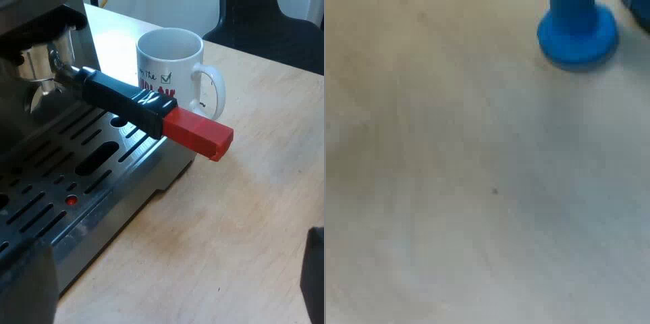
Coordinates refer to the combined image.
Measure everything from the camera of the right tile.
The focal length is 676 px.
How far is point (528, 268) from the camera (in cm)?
37.5
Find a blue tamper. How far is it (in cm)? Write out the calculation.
Location: (577, 21)
Edge pixels: (543, 18), (614, 18)
Span in the image = 614 − 543 = 71 px
Physical span ≈ 4.5 cm
Depth = focal length × physical span / span in the image = 676 × 4.5 / 71 = 42.8 cm
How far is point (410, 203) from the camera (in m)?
0.400
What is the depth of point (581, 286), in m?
0.367
